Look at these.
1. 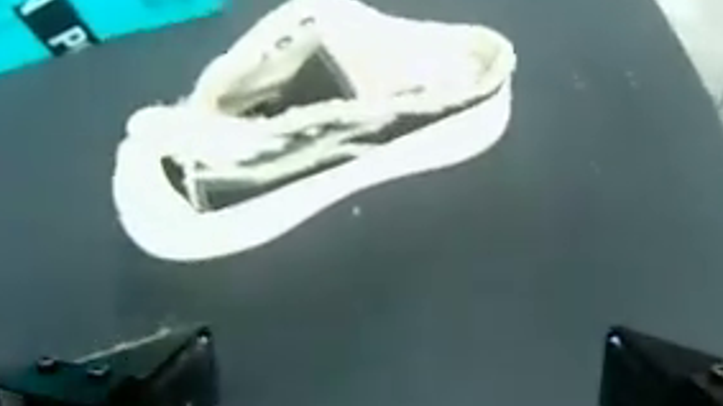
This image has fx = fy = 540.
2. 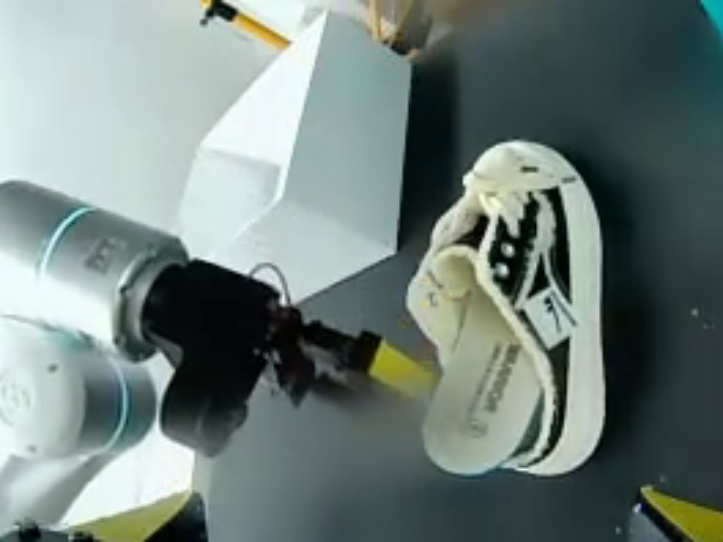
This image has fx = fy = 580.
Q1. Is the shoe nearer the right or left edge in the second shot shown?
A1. Right

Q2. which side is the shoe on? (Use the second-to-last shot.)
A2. Left

